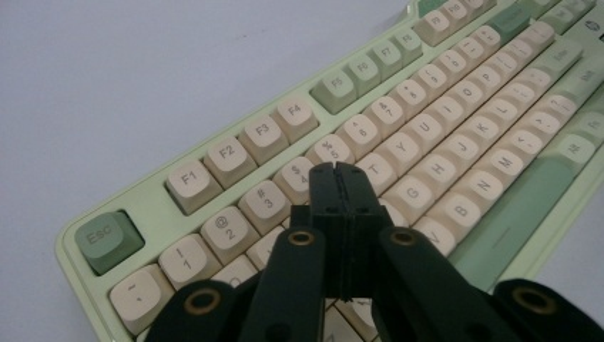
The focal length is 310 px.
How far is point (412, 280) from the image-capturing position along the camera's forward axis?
57 millimetres

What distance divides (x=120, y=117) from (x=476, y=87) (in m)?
0.211

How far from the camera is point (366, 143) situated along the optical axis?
14.5 cm

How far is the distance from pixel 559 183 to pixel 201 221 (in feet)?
0.537

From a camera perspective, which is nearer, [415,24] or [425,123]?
[425,123]

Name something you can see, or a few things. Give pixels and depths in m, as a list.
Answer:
- green Esc key [108, 238]: 0.114 m

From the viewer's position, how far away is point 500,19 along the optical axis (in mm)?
196

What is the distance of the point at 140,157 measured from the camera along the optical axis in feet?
0.579

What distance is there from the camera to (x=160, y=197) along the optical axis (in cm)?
13.2

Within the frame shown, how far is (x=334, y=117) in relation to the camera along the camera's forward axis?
0.518 ft

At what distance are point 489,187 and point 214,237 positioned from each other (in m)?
0.121

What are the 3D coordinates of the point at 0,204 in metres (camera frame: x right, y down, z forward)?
(-0.157, 0.017, 0.160)

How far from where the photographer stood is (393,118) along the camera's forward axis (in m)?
0.153

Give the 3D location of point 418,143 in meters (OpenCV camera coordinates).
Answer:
(0.056, -0.014, 0.150)

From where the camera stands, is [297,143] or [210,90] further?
[210,90]

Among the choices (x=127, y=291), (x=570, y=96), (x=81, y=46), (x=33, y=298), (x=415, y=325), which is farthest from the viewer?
(x=81, y=46)

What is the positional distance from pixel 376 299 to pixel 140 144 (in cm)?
16.2

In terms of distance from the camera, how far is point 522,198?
13.8cm
